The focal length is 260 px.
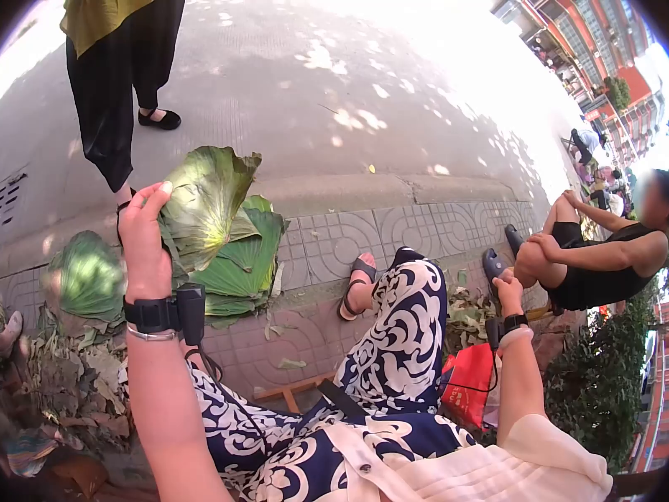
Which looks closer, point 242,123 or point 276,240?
point 276,240

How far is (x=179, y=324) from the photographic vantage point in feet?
0.790

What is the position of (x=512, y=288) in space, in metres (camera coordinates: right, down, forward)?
(0.411, 0.084, 0.485)

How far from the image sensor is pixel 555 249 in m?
0.632

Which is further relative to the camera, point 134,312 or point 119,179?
point 119,179

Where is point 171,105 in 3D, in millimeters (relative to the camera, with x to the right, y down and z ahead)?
(-773, -700, 890)

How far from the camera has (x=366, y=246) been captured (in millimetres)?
938

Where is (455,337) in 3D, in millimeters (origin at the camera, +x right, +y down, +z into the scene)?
(434, 304, 806)

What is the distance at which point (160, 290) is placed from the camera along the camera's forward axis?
0.759 ft

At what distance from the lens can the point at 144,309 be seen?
8.21 inches

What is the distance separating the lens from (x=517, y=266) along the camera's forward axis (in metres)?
0.761

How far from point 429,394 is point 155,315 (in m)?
0.460

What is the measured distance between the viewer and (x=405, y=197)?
1069 millimetres

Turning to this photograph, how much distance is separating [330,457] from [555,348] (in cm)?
139.0

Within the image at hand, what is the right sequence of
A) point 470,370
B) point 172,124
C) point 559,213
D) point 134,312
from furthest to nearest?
point 559,213, point 172,124, point 470,370, point 134,312

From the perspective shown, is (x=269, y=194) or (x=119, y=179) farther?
(x=269, y=194)

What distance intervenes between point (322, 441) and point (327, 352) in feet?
1.916

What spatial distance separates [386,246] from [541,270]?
1.990 ft

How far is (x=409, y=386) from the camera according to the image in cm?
39.6

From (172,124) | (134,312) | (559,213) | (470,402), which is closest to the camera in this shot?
(134,312)

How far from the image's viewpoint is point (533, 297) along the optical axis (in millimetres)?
1243

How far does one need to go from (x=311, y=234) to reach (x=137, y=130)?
36.69 inches

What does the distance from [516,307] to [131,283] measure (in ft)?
2.141
